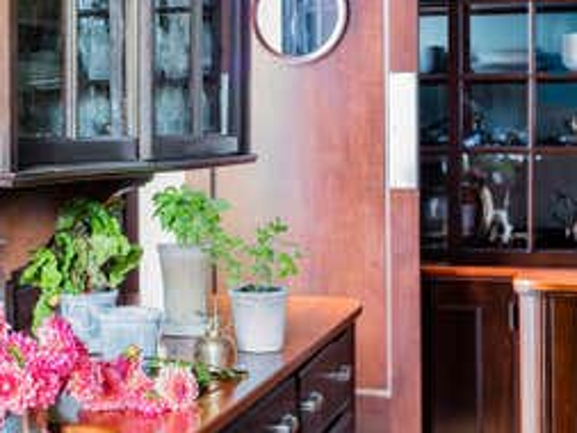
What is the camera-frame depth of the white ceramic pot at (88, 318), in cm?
236.3
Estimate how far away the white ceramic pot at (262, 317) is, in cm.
258.2
